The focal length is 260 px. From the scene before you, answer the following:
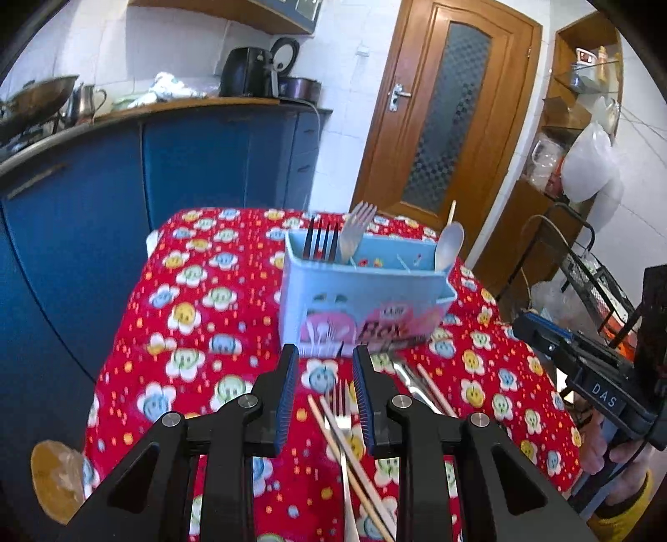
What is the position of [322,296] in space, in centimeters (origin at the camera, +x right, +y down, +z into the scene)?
(-0.4, 0.9, 21.1)

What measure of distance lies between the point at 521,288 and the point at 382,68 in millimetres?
1357

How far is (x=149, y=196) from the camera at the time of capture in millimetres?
521

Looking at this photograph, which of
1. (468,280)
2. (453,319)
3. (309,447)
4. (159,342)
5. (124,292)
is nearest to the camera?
(309,447)

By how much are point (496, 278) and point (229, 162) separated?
1344 millimetres

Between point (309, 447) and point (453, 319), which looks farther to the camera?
point (453, 319)

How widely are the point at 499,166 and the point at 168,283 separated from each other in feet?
5.433

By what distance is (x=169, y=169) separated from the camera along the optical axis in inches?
21.31

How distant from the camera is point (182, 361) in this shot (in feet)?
0.697

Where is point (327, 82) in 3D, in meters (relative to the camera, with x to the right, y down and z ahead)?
(-0.006, -1.239, 1.211)

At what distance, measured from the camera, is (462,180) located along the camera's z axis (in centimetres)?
130.3

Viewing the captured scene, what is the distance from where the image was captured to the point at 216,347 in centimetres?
25.0

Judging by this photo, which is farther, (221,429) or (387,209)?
(387,209)

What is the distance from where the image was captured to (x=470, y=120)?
42.44 inches

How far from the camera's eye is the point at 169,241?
34.5 centimetres

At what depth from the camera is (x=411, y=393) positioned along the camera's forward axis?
234 millimetres

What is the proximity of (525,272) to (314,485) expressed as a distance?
1006 millimetres
